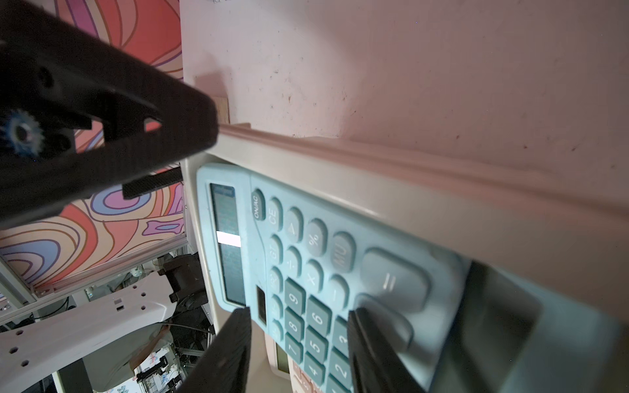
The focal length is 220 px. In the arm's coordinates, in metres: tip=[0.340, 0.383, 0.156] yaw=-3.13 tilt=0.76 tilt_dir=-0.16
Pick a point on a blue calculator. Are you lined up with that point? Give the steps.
Blue calculator: pixel (306, 245)
Where the gripper would land if lowered straight down: (327, 301)
Error right in the picture ~ -0.012 m
Error up in the picture ~ 0.024 m
Picture right, in the arm's axes = (cos(yaw), sin(yaw)) = (cos(-3.13), sin(-3.13)) = (-1.000, -0.012)
Picture up, in the arm's axes = (-sin(yaw), cos(yaw)) = (0.012, -1.000)
Move = error right * picture right + error up * picture up = -0.012 * (-1.000, -0.012) + 0.024 * (0.012, -1.000) = (0.012, -0.024) m
New position = tip + move = (0.340, 0.383) + (0.012, -0.024) = (0.352, 0.359) m
Distance to move = sqrt(0.012**2 + (-0.024)**2) = 0.027 m
Lined up (within 0.02 m)? 0.027 >= 0.02, so no
